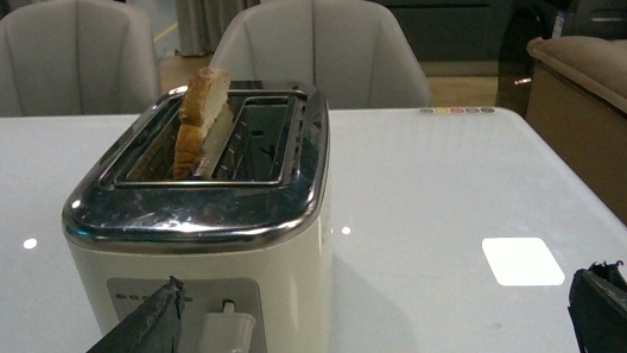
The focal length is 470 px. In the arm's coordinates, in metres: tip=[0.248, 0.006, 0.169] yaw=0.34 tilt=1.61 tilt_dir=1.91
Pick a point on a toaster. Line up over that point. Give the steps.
Toaster: pixel (211, 235)
Spot straight below the gripper: below the image
Offset right in the image ≈ -0.065 m
Offset up in the image ≈ 0.121 m
Image right, in the arm's axes = (cos(yaw), sin(yaw)) = (cos(0.34), sin(0.34)) = (0.943, 0.333)
Image up, in the arm's axes = (-sin(yaw), cos(yaw)) = (-0.333, 0.943)
Move = offset right × image right + offset up × image up = -0.065 × (0.943, 0.333) + 0.121 × (-0.333, 0.943) = (-0.102, 0.092) m
Target = tip + move = (0.248, 0.006) + (-0.102, 0.092) = (0.146, 0.098) m
Distance to move = √((-0.102)² + 0.092²) = 0.137 m
Lined up before moving (within 0.02 m)? 0.137 ≥ 0.02, so no
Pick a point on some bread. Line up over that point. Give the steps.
Bread: pixel (202, 108)
Spot straight below the gripper: below the image
Offset right in the image ≈ -0.089 m
Offset up in the image ≈ 0.226 m
Image right, in the arm's axes = (cos(yaw), sin(yaw)) = (cos(0.34), sin(0.34)) = (0.943, 0.333)
Image up, in the arm's axes = (-sin(yaw), cos(yaw)) = (-0.333, 0.943)
Move = offset right × image right + offset up × image up = -0.089 × (0.943, 0.333) + 0.226 × (-0.333, 0.943) = (-0.159, 0.183) m
Target = tip + move = (0.248, 0.006) + (-0.159, 0.183) = (0.089, 0.189) m
Distance to move = √((-0.159)² + 0.183²) = 0.242 m
Lined up before moving (within 0.02 m)? 0.242 ≥ 0.02, so no
